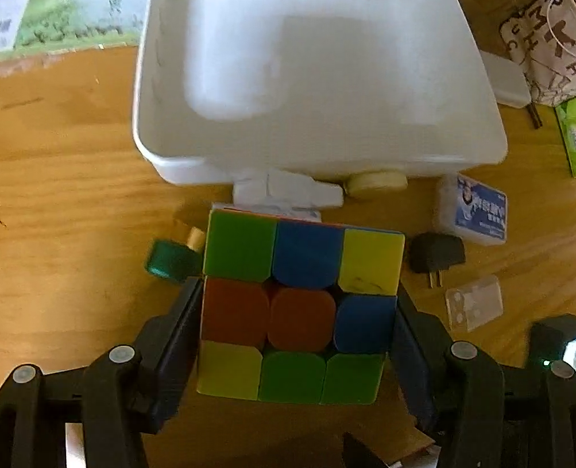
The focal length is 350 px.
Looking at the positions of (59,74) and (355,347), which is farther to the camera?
(59,74)

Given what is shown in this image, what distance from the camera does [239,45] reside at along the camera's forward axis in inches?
11.92

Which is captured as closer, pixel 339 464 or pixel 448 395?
pixel 448 395

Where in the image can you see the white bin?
(438, 148)

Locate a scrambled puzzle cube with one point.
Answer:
(301, 306)

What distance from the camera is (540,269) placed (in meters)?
0.396

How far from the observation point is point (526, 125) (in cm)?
42.4

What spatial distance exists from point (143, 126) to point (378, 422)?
1.061ft

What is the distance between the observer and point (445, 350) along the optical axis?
0.259ft

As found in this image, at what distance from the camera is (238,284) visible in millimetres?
91

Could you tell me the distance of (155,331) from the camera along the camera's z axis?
0.285ft

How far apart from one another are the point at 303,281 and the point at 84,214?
23.1cm

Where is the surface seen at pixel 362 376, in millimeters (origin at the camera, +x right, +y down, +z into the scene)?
(22, 43, 98)

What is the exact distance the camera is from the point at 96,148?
258 mm

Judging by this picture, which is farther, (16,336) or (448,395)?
(16,336)

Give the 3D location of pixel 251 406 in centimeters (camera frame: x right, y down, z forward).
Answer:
(-3.0, 14.6, 27.1)

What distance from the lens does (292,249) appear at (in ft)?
0.301

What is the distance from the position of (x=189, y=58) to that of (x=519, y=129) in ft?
1.472

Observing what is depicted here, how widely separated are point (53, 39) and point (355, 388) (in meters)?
0.374
